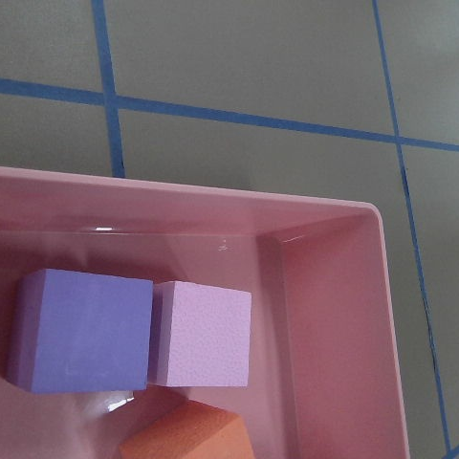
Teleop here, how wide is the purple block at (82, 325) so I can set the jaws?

It's about 3.0 inches across.

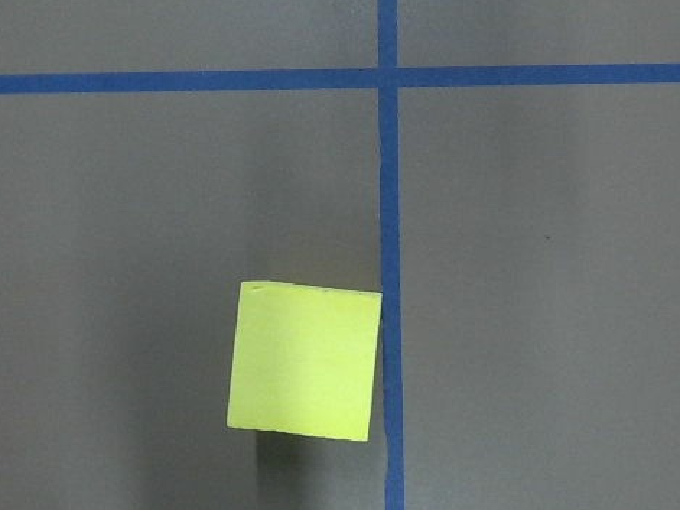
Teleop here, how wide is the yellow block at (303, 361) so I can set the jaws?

It's about 2.3 inches across.

